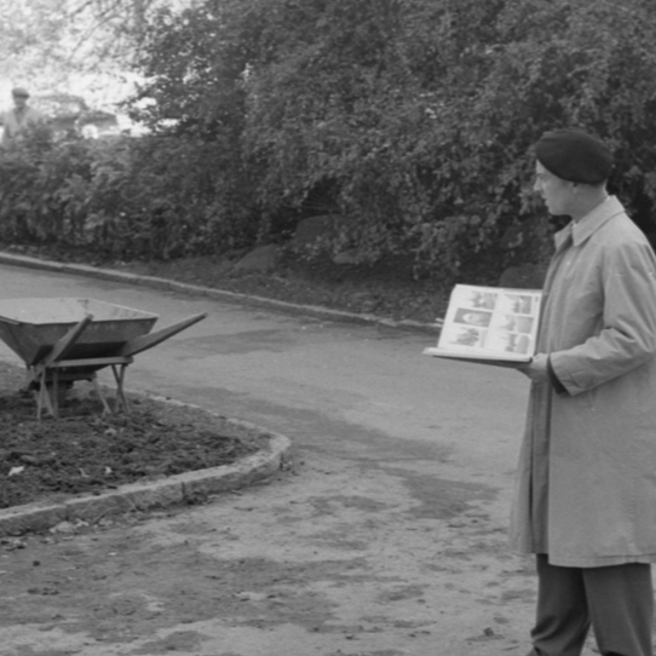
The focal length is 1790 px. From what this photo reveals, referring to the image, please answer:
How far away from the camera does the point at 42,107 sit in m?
21.2

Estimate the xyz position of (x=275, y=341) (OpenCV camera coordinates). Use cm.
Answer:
(-39, 10, 1314)

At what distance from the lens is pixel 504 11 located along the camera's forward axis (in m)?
13.3

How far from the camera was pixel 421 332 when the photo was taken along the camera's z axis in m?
13.4

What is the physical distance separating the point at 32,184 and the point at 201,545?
1122 centimetres

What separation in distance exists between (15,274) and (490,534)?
391 inches

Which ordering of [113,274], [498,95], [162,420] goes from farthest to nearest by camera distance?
[113,274] > [498,95] > [162,420]

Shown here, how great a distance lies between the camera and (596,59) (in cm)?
1250

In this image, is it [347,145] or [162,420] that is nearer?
[162,420]

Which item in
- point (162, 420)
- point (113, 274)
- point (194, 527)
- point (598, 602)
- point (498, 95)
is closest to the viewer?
point (598, 602)

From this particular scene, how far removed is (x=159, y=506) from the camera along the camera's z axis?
26.1 ft

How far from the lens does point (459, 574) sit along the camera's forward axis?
6898mm

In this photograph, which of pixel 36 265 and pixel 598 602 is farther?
pixel 36 265

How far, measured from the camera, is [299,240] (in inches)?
620

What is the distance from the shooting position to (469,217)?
13.9 m

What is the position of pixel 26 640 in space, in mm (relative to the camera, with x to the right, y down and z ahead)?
(-1007, 1042, 5980)

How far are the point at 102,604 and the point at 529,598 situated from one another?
60.5 inches

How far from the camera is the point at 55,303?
30.8 ft

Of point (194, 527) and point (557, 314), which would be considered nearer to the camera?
point (557, 314)

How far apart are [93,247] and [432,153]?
16.5ft

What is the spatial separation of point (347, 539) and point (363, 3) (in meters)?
8.06

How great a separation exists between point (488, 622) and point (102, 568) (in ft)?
5.19

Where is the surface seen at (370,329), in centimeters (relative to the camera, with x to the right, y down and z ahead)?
(33, 1, 1368)
